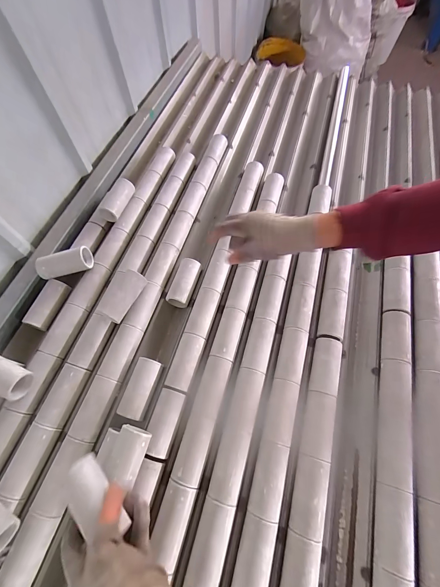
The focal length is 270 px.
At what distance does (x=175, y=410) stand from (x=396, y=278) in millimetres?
435

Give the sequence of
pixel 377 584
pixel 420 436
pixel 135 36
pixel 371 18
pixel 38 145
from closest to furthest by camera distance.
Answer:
pixel 377 584 < pixel 420 436 < pixel 38 145 < pixel 135 36 < pixel 371 18

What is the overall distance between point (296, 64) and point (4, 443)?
2132 millimetres

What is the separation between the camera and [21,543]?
32.7cm

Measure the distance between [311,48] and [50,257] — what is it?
1.929 m

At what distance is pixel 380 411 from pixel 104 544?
382 millimetres

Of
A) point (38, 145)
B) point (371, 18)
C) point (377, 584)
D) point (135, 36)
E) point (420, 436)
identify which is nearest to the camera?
point (377, 584)

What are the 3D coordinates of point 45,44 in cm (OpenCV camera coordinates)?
(-28.0, -40.1, 40.9)

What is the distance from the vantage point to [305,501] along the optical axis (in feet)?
1.163

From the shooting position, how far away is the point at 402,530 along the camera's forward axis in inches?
13.56

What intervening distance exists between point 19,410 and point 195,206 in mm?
443

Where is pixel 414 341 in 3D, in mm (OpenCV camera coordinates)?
(306, 74, 443)

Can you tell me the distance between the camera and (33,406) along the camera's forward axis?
0.401m

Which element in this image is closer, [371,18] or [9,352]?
[9,352]

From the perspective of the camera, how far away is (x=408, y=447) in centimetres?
38.3

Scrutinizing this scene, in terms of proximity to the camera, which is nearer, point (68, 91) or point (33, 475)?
point (33, 475)

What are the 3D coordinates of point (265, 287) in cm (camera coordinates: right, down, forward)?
(8.0, -1.2, 48.3)

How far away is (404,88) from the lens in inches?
29.65

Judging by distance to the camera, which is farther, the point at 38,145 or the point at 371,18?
the point at 371,18

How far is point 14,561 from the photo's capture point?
32.1cm

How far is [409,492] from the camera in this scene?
14.04 inches

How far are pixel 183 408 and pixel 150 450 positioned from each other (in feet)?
0.215

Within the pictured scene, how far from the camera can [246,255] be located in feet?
1.286
